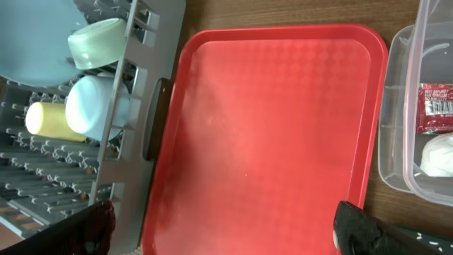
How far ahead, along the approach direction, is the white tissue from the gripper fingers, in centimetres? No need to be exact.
About 11 cm

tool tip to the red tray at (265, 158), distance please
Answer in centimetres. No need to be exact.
About 23 cm

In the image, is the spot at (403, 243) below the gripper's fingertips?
Yes

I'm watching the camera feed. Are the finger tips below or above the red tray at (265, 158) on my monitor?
Below

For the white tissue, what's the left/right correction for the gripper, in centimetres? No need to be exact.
Right: 20 cm

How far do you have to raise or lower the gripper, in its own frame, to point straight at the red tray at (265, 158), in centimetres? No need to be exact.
Down: 10 cm

